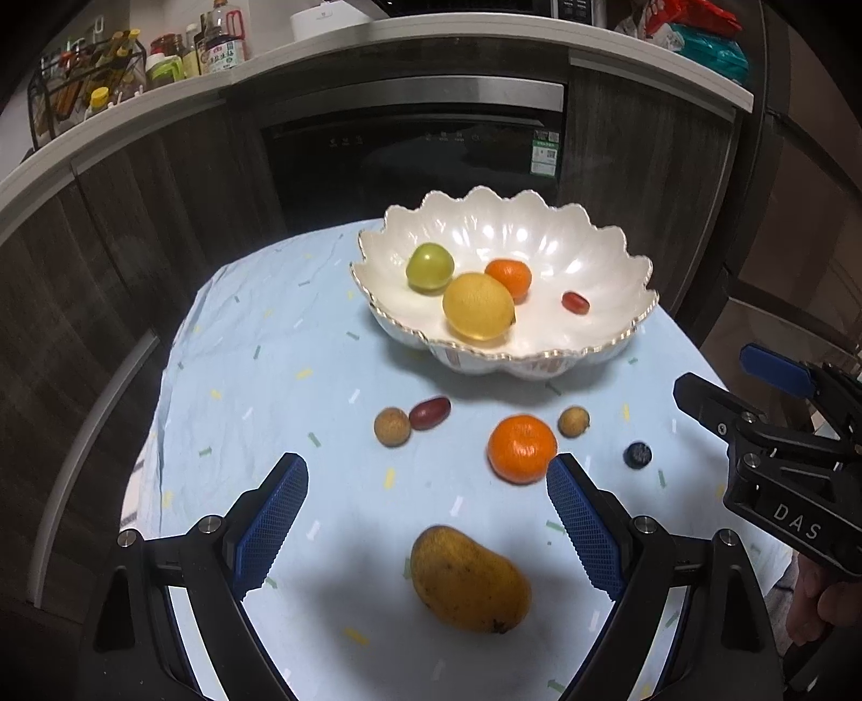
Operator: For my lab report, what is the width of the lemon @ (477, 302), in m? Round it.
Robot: 0.05 meters
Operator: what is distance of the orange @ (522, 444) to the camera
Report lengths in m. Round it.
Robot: 0.19 meters
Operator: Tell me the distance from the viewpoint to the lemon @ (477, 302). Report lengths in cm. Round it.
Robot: 25 centimeters
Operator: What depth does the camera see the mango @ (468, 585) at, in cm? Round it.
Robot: 14 centimeters
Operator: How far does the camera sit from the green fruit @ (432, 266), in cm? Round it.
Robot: 31 centimeters
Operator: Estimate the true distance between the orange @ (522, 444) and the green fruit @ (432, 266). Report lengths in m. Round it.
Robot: 0.19 meters
